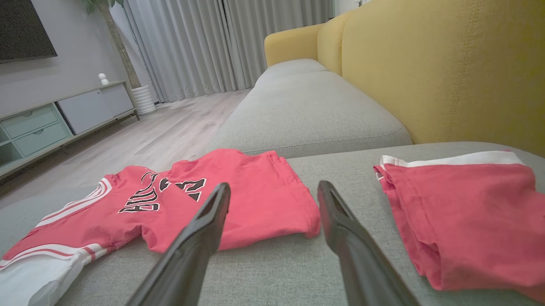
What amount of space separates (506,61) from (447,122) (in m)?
0.138

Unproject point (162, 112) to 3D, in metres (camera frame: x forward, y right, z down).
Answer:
(3.073, -1.534, -0.565)

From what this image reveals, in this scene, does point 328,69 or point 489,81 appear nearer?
point 489,81

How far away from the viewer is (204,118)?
91.94 inches

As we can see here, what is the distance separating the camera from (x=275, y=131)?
587mm

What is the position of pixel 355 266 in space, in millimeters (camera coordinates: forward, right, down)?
(65, 26, 35)

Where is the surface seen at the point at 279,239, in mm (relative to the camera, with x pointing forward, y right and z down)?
(213, 7, 87)

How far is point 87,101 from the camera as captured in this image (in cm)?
210.5

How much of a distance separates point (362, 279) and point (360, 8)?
1.342m

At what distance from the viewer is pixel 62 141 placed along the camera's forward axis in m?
1.828

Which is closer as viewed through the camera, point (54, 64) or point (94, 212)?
point (94, 212)

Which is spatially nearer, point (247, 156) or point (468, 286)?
point (468, 286)

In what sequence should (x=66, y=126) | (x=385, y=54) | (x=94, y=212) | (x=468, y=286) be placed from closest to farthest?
(x=468, y=286) → (x=94, y=212) → (x=385, y=54) → (x=66, y=126)

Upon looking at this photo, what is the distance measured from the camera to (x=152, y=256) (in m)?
0.219

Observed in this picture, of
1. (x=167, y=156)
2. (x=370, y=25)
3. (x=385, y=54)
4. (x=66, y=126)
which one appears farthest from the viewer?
(x=66, y=126)

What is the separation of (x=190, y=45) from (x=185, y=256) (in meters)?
3.927

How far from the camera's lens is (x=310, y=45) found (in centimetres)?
247.2

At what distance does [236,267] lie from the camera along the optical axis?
0.191 meters

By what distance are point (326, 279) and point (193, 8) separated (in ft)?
12.779

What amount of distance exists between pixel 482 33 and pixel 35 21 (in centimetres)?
315.2

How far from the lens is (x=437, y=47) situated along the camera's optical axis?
45.9cm

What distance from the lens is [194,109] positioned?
286.5cm

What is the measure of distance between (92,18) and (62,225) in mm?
3521
